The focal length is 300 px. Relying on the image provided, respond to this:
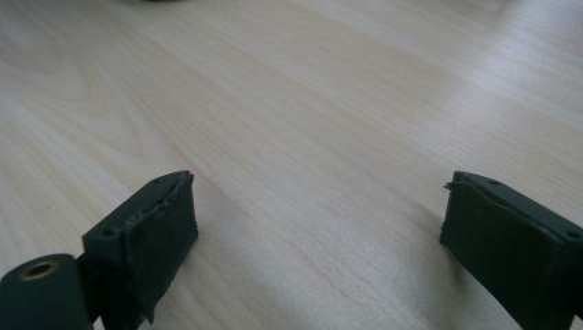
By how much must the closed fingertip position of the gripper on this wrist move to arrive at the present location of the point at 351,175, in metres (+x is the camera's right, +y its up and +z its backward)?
(0.014, 0.002, -0.003)

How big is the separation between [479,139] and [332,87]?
6.8cm

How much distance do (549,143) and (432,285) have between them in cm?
8.5

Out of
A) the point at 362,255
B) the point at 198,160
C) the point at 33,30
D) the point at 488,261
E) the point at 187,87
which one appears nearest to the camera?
the point at 488,261

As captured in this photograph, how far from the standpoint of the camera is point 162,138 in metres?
0.125

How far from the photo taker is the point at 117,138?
125 millimetres

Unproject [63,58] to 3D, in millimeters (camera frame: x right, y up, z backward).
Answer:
(-118, 55, -154)

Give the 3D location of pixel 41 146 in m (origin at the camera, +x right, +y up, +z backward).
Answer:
(-0.103, 0.008, -0.123)

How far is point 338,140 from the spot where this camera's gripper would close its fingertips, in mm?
23

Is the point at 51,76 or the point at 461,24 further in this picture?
the point at 461,24

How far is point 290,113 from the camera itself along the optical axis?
0.133 metres

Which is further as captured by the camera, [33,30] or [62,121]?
[33,30]

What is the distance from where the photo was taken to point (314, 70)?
0.149 metres

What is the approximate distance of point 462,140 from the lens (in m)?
0.125

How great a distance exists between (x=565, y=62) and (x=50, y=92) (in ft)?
0.841

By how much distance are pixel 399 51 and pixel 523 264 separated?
0.415 ft

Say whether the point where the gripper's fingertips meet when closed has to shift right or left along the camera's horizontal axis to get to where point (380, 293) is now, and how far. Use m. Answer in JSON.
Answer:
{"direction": "right", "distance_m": 0.019}

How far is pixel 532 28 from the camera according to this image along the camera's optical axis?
170 mm

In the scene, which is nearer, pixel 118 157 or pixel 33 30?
pixel 118 157

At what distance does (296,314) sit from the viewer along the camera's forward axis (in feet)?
0.293

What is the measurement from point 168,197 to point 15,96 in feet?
0.410

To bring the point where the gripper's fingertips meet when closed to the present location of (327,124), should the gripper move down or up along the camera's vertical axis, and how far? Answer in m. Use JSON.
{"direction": "up", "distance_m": 0.024}

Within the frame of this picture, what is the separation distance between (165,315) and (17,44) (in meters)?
0.171

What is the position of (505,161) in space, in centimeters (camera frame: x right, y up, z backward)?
(8.6, 0.1, -12.0)

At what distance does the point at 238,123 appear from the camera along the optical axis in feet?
0.426

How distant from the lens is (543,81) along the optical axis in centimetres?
14.5

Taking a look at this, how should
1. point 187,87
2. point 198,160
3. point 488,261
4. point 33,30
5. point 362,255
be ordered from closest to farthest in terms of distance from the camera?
1. point 488,261
2. point 362,255
3. point 198,160
4. point 187,87
5. point 33,30
